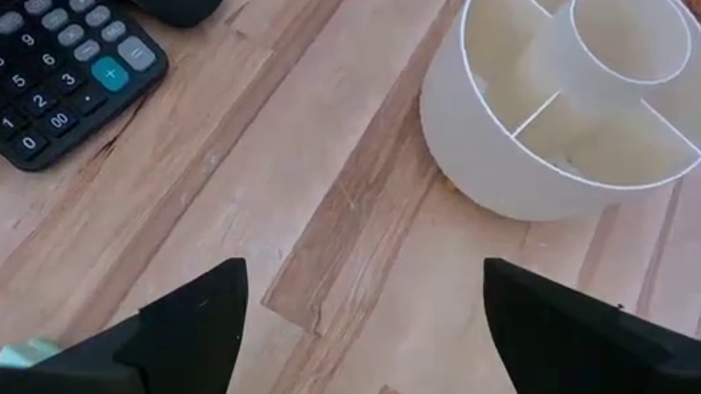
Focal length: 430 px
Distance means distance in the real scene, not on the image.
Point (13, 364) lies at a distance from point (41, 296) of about 5.1 centimetres.
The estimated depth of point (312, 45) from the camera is 32.3 centimetres.
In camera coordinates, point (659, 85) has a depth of 21.3 centimetres.
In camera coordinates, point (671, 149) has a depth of 23.5 centimetres.
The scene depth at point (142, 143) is 27.6 centimetres.
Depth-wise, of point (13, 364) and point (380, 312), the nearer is point (13, 364).
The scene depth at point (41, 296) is 23.8 centimetres.
